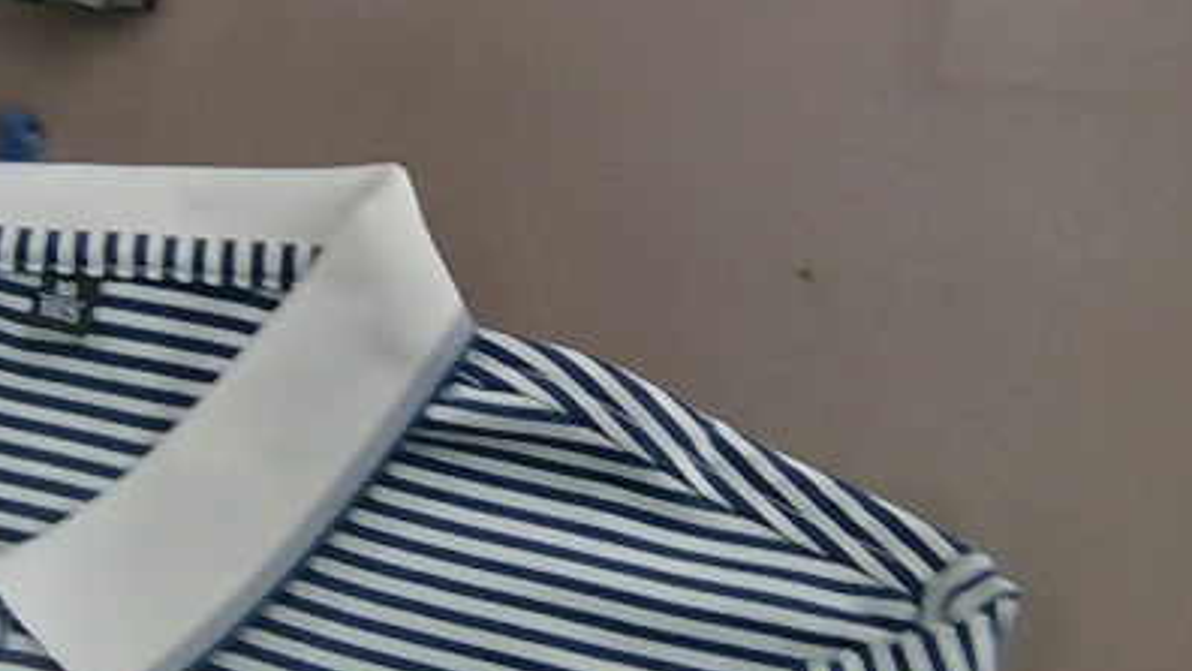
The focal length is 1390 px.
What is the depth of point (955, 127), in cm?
31.1
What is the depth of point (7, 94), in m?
0.339
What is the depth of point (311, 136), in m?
0.328
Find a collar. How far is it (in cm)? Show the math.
Pixel: (142, 576)
Endpoints: (50, 650), (60, 165)
Size in pixels = √((60 − 50)² + (650 − 165)²) = 485 px
Actual size ≈ 11.0 cm
Depth = focal length × actual size / size in pixels = 1390 × 11.0 / 485 = 31.5 cm
